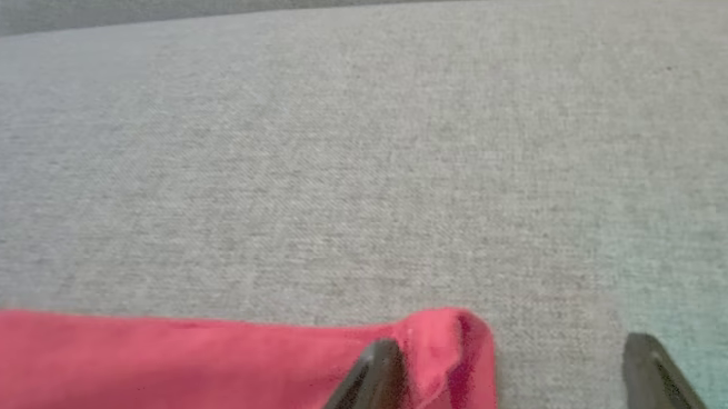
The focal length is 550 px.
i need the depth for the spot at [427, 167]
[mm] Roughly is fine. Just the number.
143
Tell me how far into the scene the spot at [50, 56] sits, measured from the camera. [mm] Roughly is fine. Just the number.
237
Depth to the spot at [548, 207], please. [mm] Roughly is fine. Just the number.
124
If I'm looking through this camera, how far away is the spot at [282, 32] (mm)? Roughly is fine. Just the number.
214
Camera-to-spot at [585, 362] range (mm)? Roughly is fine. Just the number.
95
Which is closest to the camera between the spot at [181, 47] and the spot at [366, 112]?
spot at [366, 112]
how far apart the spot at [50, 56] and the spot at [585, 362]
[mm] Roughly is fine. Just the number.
221
